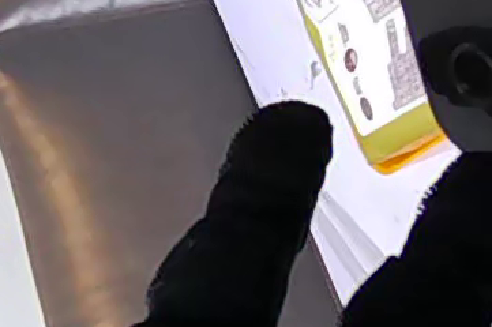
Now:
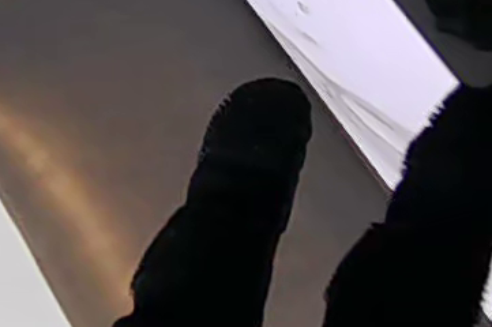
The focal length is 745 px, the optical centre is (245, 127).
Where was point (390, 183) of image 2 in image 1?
[322, 250]
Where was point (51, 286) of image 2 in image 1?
[32, 269]
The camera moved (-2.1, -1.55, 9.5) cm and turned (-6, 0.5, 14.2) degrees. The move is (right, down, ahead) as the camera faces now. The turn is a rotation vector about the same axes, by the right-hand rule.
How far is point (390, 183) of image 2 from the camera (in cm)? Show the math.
Same point in image 1: (322, 250)
Lens distortion: small
With the camera's turn undone = (322, 250) rotated by (6, -0.5, -14.2) degrees = (333, 150)
Disparity in x = 333 − 390 = -57 px
Pixels from centre = 333 − 245 = 88 px
Depth = (focal length × move right − pixels from centre × move ahead) ÷ disparity = (745 × (-2.1) − 88 × 9.5) ÷ (-57) = (-1564.5 − 836) ÷ (-57) = -2400.5 ÷ (-57) = 42.1 cm
